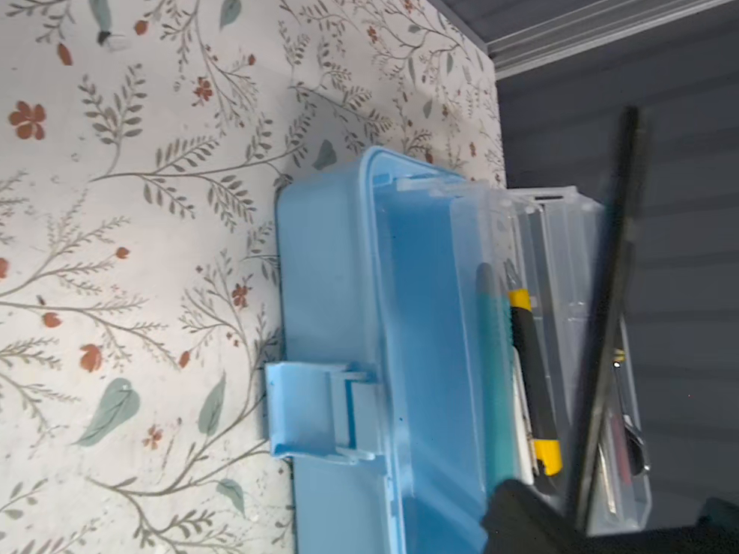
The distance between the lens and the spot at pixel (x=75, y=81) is 0.202 metres.
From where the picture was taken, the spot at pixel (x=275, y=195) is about 0.319 metres away.
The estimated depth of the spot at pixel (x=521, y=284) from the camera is 0.430 metres.
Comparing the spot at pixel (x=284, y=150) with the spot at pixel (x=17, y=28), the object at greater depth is the spot at pixel (x=284, y=150).
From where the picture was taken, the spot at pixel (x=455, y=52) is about 0.606 metres away.
